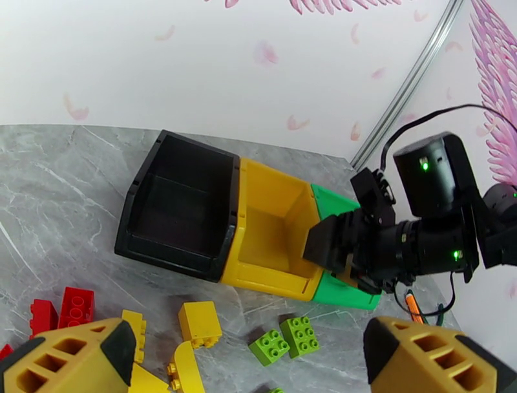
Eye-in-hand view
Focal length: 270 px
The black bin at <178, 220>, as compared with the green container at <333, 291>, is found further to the left in the image.
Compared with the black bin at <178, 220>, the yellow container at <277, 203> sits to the right in the photo.
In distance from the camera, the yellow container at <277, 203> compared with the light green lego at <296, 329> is farther.
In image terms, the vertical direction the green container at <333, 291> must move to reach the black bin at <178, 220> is up.
